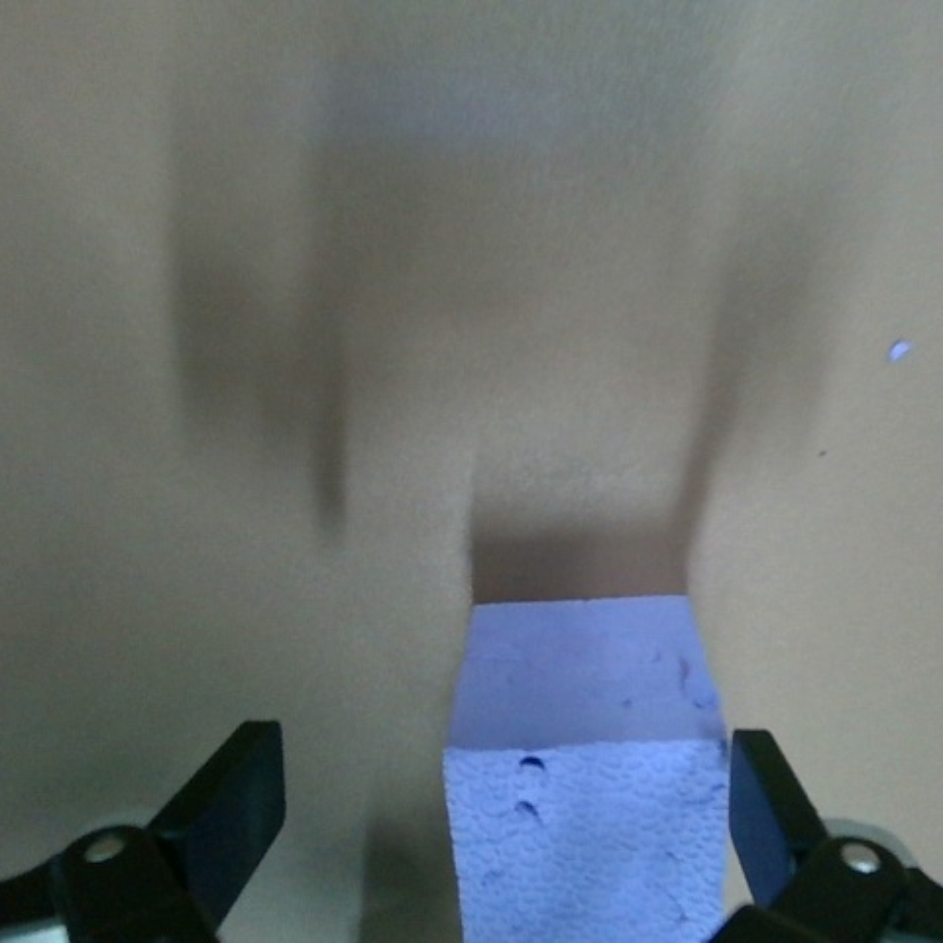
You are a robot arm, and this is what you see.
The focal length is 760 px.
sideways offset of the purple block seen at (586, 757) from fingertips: 16 mm to the right.
